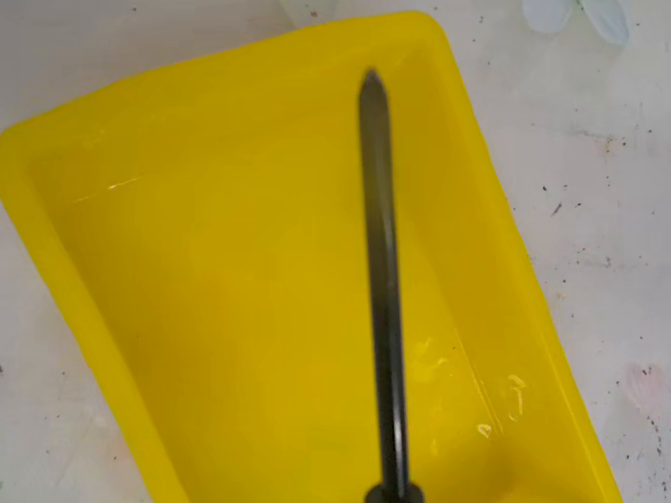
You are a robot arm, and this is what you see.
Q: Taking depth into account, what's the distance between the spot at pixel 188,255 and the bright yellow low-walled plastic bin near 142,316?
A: I get 3.2 centimetres.
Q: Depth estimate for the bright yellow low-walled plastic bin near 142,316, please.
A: The depth is 27.9 centimetres.
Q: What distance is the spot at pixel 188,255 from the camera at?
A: Around 29.0 centimetres.
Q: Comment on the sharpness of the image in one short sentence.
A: The image is somewhat soft and slightly blurry.
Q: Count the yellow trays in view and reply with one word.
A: One
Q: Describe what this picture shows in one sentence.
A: A dark, thin metal rod with a pointed tip extends over an empty-looking yellow plastic tray on a whitish surface marked with dark specks.
